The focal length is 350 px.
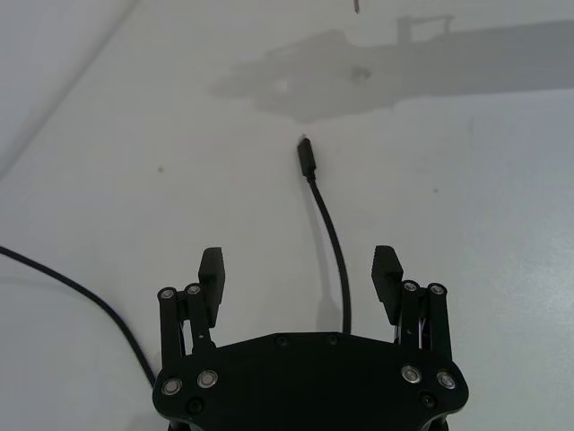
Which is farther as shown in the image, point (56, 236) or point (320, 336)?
point (56, 236)

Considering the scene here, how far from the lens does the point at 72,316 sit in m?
0.292

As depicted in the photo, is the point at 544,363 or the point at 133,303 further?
the point at 133,303

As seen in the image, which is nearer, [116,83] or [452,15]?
[452,15]

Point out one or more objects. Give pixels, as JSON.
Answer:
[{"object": "data cable", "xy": [334, 243]}]

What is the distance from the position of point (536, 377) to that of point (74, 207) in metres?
0.380

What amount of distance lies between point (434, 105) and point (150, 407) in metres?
0.300

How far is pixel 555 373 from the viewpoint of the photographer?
184 mm

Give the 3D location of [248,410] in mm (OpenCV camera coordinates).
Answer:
(-10, 51, 92)

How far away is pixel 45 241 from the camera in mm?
333

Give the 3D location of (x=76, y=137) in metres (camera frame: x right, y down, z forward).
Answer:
(-0.220, -0.083, 0.367)

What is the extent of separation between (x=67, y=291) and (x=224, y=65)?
0.828 feet

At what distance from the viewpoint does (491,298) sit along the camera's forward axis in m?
0.205

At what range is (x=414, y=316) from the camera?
0.136 metres

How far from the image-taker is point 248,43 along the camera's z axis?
13.76 inches

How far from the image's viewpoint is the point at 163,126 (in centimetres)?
33.7

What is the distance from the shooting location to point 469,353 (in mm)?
198

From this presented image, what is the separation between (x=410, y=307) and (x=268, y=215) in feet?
0.491
